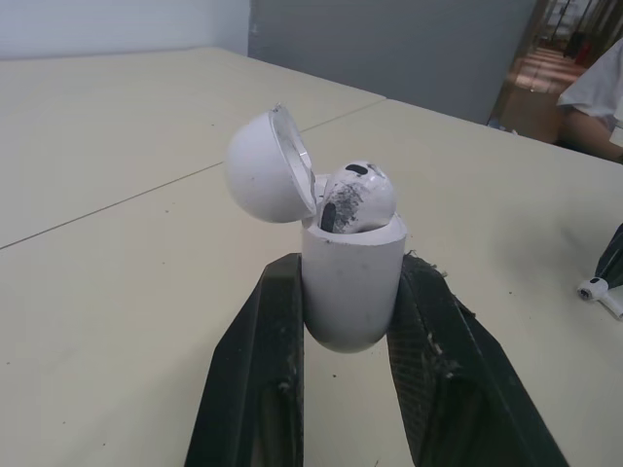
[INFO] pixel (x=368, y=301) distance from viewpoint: 7.4 centimeters
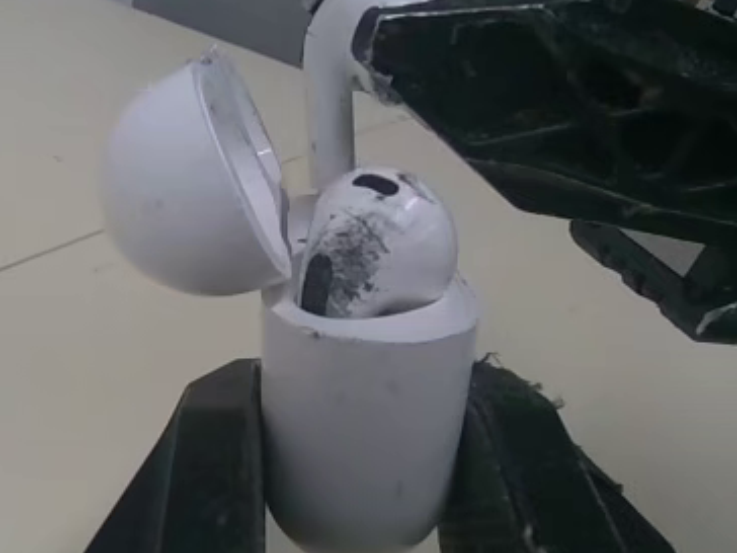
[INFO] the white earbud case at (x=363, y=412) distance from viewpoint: 6.9 centimeters
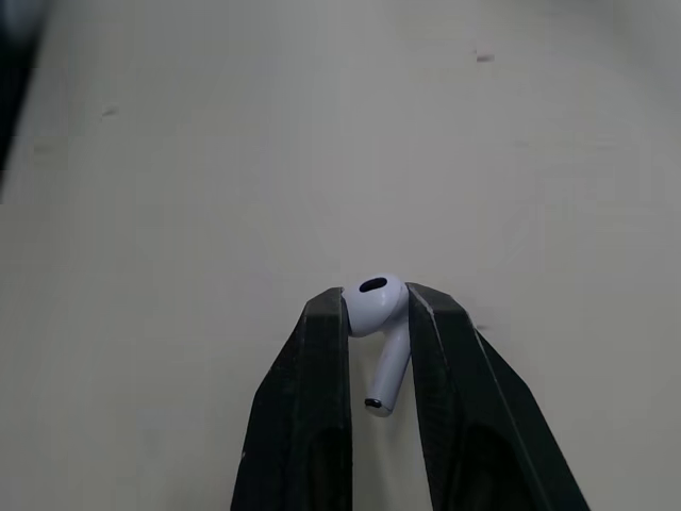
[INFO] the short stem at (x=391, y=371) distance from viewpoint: 9.4 centimeters
